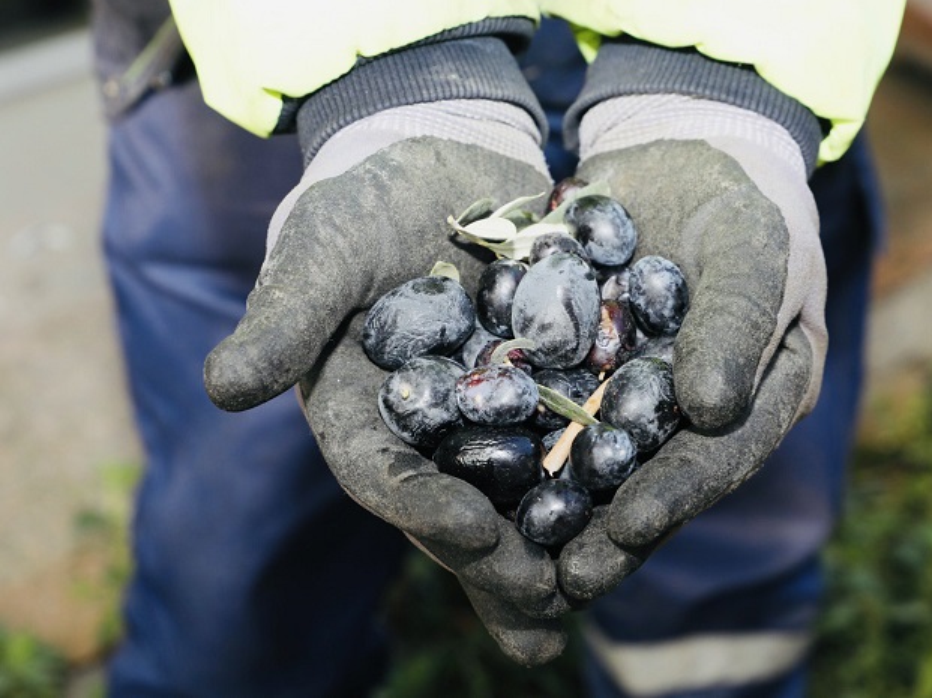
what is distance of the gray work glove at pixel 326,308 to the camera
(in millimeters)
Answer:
601 mm
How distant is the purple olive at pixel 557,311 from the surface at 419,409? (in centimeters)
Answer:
5.8 cm
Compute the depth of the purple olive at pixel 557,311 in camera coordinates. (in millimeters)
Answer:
624 mm
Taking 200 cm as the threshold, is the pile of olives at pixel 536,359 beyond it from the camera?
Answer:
no
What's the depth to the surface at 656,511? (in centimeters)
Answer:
57.9 cm
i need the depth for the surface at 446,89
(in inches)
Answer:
26.3 in
